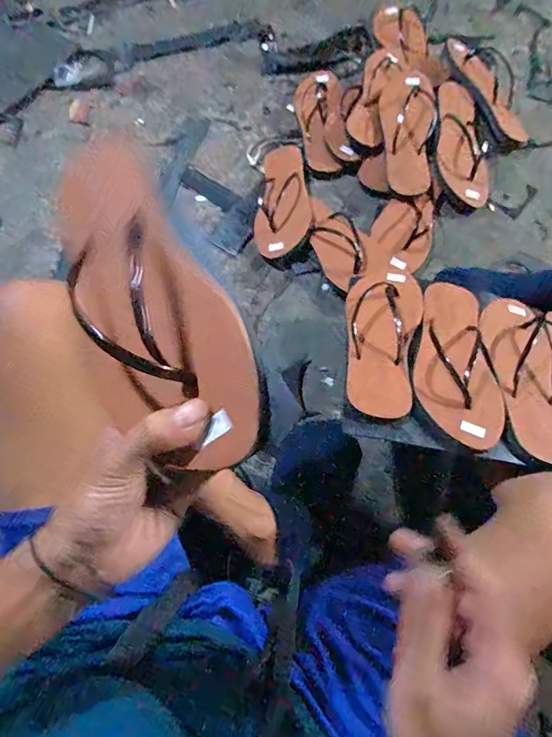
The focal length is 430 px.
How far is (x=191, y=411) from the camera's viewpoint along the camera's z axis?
8.94 inches

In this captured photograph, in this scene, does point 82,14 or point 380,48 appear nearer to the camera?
point 380,48

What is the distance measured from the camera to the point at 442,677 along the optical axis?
0.232 m

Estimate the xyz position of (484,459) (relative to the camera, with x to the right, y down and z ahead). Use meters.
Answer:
(0.215, 0.094, 0.449)

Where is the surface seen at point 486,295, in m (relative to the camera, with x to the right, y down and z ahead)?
(0.319, -0.110, 0.656)

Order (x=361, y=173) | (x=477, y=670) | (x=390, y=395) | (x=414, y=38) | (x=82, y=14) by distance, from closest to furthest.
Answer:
1. (x=477, y=670)
2. (x=390, y=395)
3. (x=361, y=173)
4. (x=414, y=38)
5. (x=82, y=14)

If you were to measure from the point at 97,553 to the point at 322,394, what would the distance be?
439mm

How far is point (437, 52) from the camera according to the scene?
2.824 ft

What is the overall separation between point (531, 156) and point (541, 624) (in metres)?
0.764

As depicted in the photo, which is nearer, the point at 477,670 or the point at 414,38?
the point at 477,670

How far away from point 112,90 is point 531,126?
0.825 metres

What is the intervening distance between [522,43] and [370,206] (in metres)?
0.508

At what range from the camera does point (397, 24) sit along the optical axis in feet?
2.841

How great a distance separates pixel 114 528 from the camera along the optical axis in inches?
9.38

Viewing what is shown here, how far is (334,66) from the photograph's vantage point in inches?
34.39

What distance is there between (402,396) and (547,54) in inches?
34.89

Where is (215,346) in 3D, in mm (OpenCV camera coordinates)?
(-34, -12, 244)

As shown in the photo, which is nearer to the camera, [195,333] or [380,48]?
[195,333]

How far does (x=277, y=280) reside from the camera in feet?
2.371

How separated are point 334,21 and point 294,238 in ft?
1.769

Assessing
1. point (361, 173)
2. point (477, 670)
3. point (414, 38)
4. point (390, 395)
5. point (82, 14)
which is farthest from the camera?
point (82, 14)

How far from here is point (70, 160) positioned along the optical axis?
0.867m

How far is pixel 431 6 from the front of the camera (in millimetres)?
945
